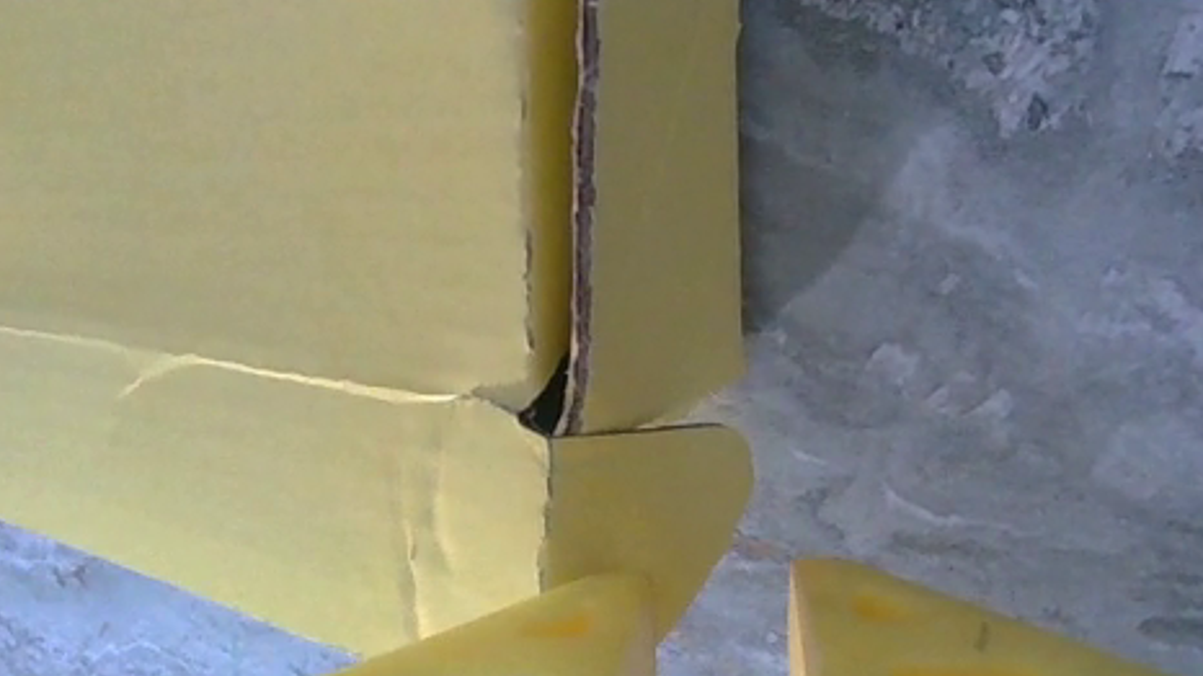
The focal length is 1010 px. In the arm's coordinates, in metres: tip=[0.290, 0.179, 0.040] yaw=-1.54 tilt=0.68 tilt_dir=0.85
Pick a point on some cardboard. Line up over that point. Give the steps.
Cardboard: at (308, 42)
Going straight down, the gripper lands at: (832, 540)
Gap right in the image ≈ -0.039 m
Gap up in the image ≈ 0.055 m
Image right, in the arm's axes = (cos(yaw), sin(yaw)) = (cos(-1.54), sin(-1.54)) = (0.031, -1.000)
Image up, in the arm's axes = (-sin(yaw), cos(yaw)) = (1.000, 0.031)
Move = gap right × image right + gap up × image up = -0.039 × (0.031, -1.000) + 0.055 × (1.000, 0.031) = (0.054, 0.041) m
Target = tip + move = (0.290, 0.179) + (0.054, 0.041) = (0.344, 0.220) m
Length of the move = √(0.054² + 0.041²) = 0.068 m
Lined up before moving (within 0.02 m)? 0.068 ≥ 0.02, so no
